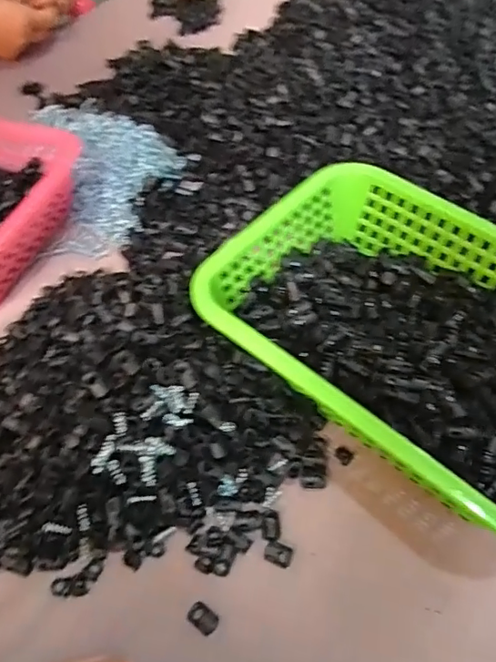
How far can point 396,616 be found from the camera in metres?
0.350

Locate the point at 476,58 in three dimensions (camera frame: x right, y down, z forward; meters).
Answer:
(0.259, -0.310, 0.652)

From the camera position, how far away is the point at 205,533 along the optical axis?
1.239 ft

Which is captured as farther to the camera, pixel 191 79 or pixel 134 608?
pixel 191 79

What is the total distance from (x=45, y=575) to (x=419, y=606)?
25.4 centimetres

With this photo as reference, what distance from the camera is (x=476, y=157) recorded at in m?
0.531

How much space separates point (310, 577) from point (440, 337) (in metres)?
0.202

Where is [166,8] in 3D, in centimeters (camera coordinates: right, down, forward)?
(-13.2, -50.9, 86.7)

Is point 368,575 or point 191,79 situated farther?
point 191,79

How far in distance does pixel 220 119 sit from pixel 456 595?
513 millimetres

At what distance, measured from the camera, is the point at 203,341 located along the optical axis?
40.6 cm

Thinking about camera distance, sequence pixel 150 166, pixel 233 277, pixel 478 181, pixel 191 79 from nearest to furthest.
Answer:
1. pixel 233 277
2. pixel 478 181
3. pixel 150 166
4. pixel 191 79

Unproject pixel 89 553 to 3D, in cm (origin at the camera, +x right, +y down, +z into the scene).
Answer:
(-11.1, 15.6, 36.4)

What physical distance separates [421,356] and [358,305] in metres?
0.075

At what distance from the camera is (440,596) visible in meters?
0.358

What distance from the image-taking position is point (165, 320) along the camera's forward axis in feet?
1.396

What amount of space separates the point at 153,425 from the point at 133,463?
0.096ft

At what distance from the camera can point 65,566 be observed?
1.175ft

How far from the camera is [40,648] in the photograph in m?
0.334

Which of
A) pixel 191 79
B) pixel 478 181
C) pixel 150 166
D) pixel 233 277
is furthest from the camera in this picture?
pixel 191 79

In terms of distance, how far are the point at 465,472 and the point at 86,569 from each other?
268 mm

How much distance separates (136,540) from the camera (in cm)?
35.9
